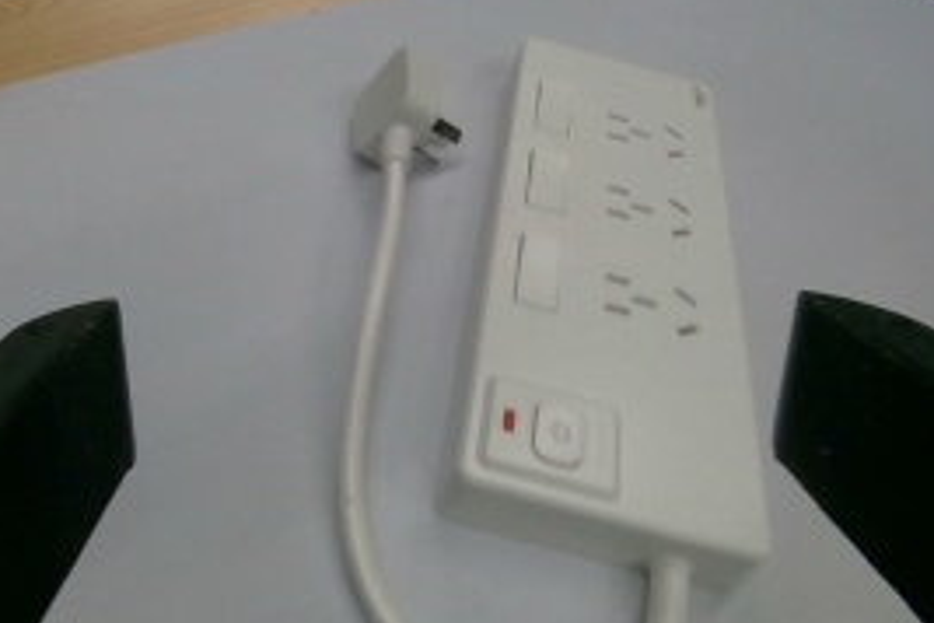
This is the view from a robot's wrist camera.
direction to move the plug near column 404, row 96 to reach the power strip near column 603, row 470, left or right: right
Vertical direction in the photo, the plug near column 404, row 96 to the power strip near column 603, row 470: down.
